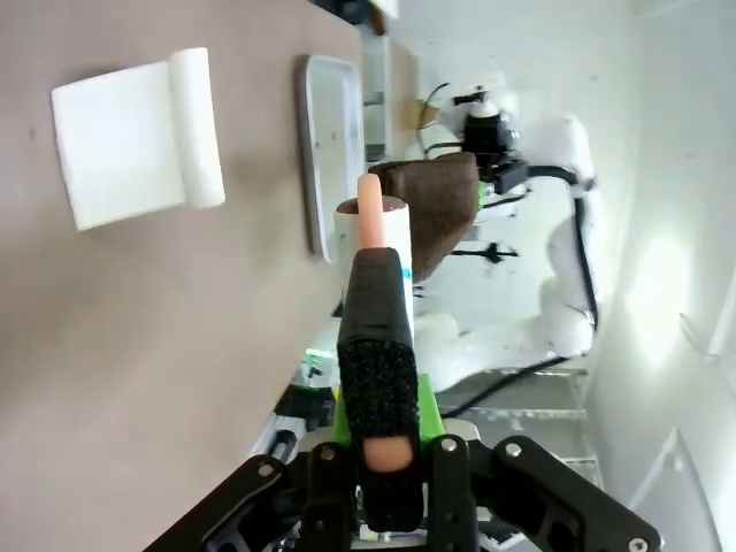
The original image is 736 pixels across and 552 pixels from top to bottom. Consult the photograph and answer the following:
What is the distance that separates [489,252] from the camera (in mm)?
2616

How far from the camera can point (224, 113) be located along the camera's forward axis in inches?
15.88

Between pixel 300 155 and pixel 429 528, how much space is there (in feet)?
2.06

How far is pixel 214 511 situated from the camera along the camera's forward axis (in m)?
0.08

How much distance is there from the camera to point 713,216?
1896 mm

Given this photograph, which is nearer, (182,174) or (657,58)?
(182,174)

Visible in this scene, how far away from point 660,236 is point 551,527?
10.959 feet

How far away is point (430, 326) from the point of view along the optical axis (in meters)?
1.05

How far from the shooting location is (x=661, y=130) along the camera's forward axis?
96.74 inches

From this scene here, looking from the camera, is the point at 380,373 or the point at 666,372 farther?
the point at 666,372

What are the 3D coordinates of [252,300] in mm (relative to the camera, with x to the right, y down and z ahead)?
(-156, 4, 510)

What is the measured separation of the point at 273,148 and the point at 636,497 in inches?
134.56

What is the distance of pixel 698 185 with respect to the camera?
80.49 inches

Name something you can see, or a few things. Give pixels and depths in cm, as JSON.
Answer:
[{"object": "roller", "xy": [385, 224], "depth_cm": 16.4}]

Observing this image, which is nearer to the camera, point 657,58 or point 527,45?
point 657,58

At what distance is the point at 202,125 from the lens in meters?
0.24

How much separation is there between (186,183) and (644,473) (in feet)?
11.17

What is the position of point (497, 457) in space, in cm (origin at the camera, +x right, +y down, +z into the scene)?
(3.1, 4.1, 9.8)
